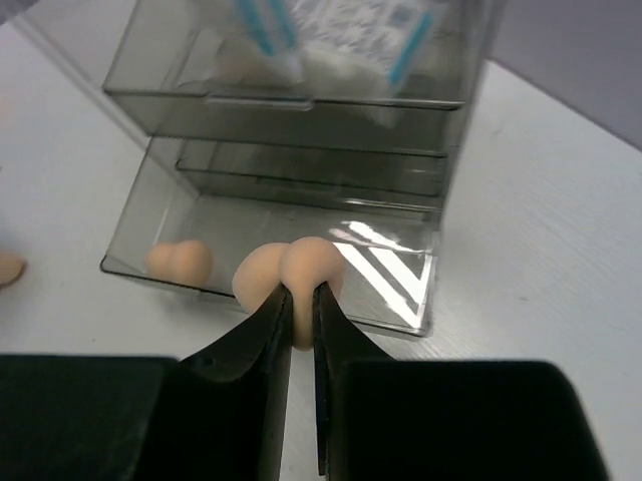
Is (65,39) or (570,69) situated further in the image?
(65,39)

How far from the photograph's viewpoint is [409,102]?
0.222m

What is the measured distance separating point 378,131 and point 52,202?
1.306ft

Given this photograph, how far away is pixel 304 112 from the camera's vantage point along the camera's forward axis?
0.807ft

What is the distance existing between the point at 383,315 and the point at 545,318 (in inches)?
5.13

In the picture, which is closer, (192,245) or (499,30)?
(192,245)

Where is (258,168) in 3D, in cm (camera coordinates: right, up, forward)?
(-5.4, 6.6, 33.6)

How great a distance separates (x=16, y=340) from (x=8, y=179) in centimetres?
20.5

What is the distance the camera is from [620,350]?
30.0 centimetres

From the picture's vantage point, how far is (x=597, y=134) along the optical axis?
36.5 centimetres

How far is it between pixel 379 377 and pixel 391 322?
0.306 m

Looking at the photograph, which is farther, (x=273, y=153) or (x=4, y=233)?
(x=4, y=233)

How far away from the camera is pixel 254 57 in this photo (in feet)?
0.829

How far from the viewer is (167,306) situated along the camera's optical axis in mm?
378

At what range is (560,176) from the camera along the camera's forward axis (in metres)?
0.356

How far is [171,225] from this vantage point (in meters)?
0.409

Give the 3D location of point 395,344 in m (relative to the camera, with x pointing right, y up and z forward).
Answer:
(0.063, -0.082, 0.331)

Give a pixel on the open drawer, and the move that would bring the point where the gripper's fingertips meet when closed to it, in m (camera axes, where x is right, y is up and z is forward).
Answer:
(396,301), offset (0.072, -0.031, 0.193)
